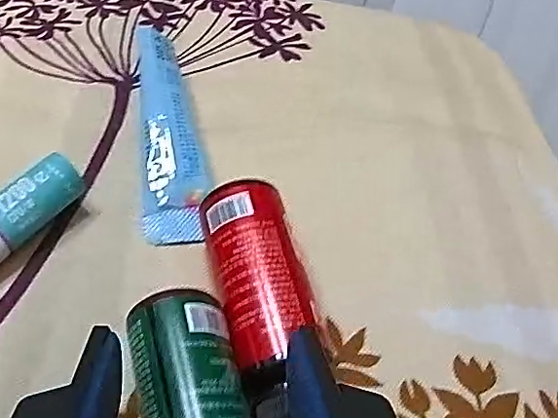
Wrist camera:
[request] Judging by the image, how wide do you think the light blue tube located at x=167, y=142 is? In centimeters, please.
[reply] 2.0 cm
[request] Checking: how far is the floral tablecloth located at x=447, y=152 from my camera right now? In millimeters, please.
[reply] 214 mm
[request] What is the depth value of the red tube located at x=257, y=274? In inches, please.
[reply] 5.8 in
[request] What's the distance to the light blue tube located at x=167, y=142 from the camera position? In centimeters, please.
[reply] 19.1 cm
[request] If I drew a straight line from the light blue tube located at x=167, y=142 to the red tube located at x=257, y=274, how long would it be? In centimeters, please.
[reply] 6.3 cm
